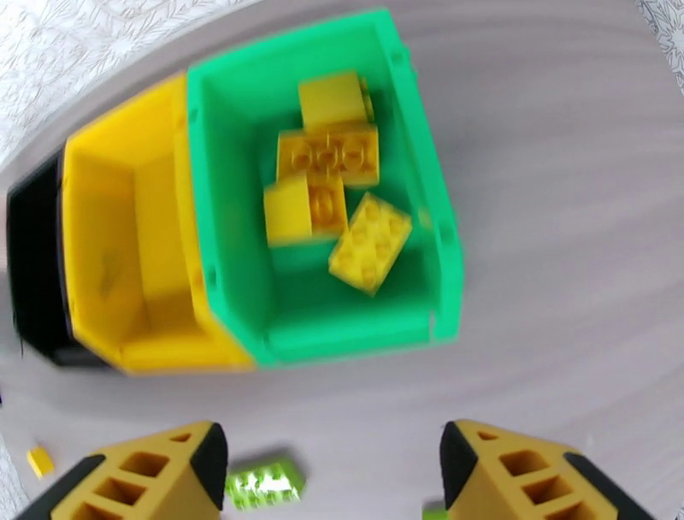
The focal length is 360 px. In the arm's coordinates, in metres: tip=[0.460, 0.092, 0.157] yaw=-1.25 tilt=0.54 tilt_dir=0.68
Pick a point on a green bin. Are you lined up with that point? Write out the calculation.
Green bin: at (343, 339)
Spot straight below the gripper: (389, 344)
Gap right in the picture ≈ -0.022 m
Gap up in the picture ≈ 0.010 m
Picture right, in the arm's axes = (cos(yaw), sin(yaw)) = (cos(-1.25), sin(-1.25)) = (0.315, -0.949)
Picture up, in the arm's axes = (-sin(yaw), cos(yaw)) = (0.949, 0.315)
Move = gap right × picture right + gap up × picture up = -0.022 × (0.315, -0.949) + 0.010 × (0.949, 0.315) = (0.003, 0.024) m
New position = tip + move = (0.460, 0.092) + (0.003, 0.024) = (0.463, 0.116) m
Distance to move = √(0.003² + 0.024²) = 0.024 m
Lined up (within 0.02 m)? 0.024 ≥ 0.02, so no
